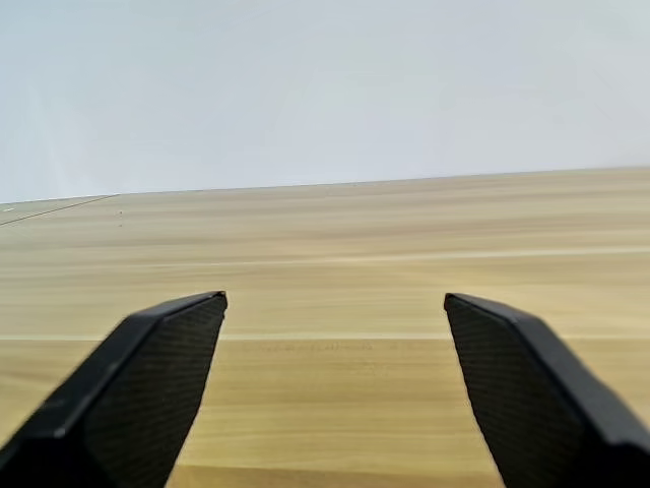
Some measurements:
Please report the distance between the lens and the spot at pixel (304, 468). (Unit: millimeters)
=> Around 119 mm
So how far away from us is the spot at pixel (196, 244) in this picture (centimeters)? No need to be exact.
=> Around 35 cm
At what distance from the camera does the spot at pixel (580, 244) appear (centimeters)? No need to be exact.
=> Around 29 cm
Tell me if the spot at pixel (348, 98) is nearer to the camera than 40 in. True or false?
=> True
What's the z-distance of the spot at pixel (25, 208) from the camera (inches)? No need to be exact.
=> Around 23 in
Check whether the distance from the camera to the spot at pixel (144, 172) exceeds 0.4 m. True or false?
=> True
